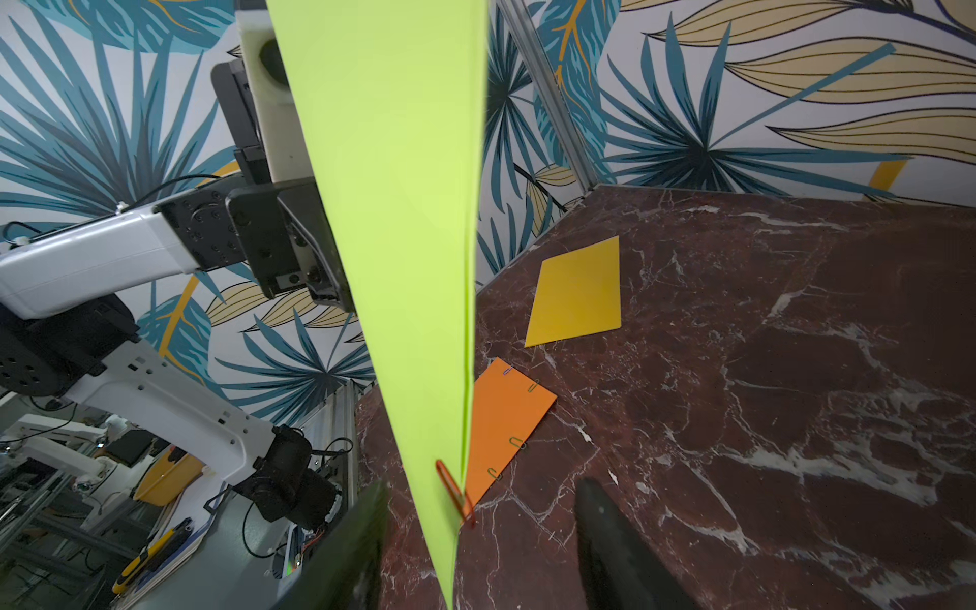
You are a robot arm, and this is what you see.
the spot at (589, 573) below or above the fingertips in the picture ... Below.
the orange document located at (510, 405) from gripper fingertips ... 15.5 inches.
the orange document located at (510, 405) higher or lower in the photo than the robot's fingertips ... Higher.
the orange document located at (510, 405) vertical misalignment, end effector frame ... Down 9.7 inches.
